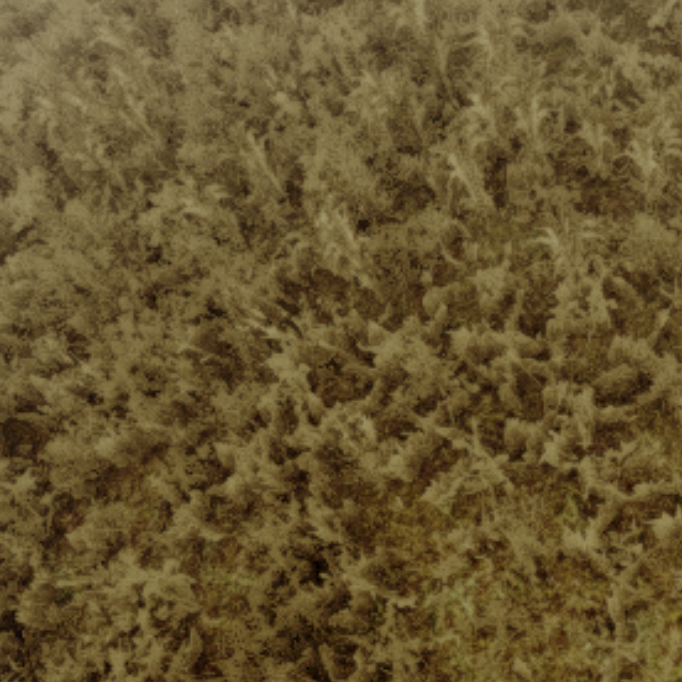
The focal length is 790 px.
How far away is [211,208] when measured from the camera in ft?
18.3

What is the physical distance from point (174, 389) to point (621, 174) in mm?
3225

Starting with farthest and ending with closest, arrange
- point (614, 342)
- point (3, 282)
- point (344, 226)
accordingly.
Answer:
point (3, 282) > point (344, 226) > point (614, 342)

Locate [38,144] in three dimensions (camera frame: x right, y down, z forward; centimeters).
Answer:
(-258, -176, 723)

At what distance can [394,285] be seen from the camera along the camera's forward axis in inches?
206

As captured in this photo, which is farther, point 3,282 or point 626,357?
point 3,282

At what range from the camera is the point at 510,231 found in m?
5.14

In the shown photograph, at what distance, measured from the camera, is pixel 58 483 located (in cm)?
541

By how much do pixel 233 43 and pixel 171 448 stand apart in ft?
9.42

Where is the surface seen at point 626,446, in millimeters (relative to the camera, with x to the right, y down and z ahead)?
(1478, 528, 3994)

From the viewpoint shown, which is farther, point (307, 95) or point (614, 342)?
point (307, 95)

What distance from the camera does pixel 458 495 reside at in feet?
15.1

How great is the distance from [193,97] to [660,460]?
163 inches

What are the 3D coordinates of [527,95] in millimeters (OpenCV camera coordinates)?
(1258, -1662, 5025)

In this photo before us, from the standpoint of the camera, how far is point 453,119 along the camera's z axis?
5.37m

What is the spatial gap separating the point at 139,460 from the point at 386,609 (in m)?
2.06

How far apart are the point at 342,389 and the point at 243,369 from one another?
0.74 meters

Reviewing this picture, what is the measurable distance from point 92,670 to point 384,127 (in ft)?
12.0

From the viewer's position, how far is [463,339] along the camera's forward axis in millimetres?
4407

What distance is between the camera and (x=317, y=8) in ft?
21.6

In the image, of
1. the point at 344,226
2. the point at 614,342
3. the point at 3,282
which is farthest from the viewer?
the point at 3,282

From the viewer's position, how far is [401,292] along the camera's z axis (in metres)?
5.27

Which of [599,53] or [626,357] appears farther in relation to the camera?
[599,53]
